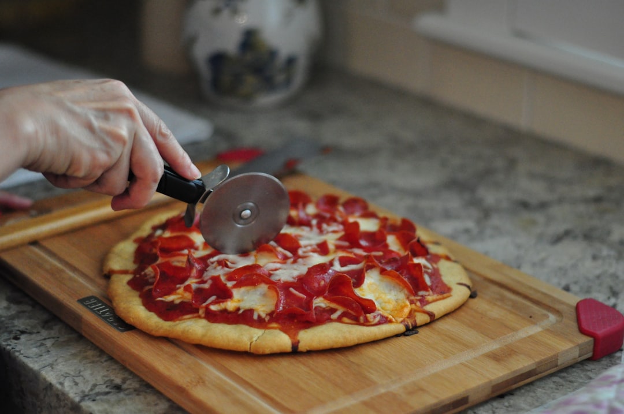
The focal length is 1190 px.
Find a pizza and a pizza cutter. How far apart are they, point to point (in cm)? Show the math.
Pizza: at (286, 280), depth ≈ 94.5 cm
Pizza cutter: at (231, 207), depth ≈ 95.3 cm
Offset across the image ≈ 7.3 cm
Depth offset = 95.3 − 94.5 = 0.8 cm
Distance = √(offset across the image² + depth offset²) = √(7.3² + 0.8²) = 7.3 cm
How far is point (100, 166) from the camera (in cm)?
88.6
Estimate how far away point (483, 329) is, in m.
0.93
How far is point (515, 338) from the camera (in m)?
0.93
